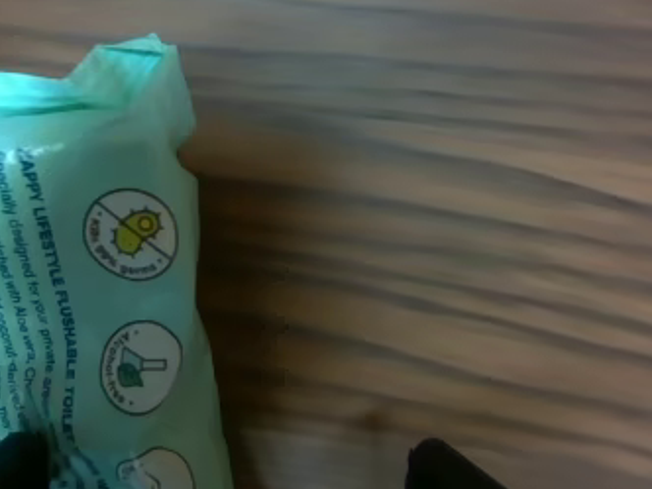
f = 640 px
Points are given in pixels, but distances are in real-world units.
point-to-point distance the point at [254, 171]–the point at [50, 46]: 4.0 centimeters.
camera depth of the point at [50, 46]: 10.0 centimeters.
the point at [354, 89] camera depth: 10.9 centimeters.
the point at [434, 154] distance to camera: 11.2 centimeters.
